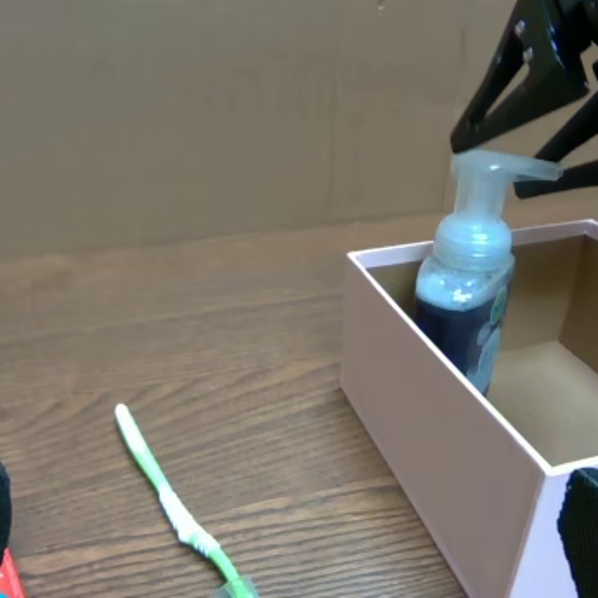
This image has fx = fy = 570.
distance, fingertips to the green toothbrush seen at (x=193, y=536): 21 centimetres
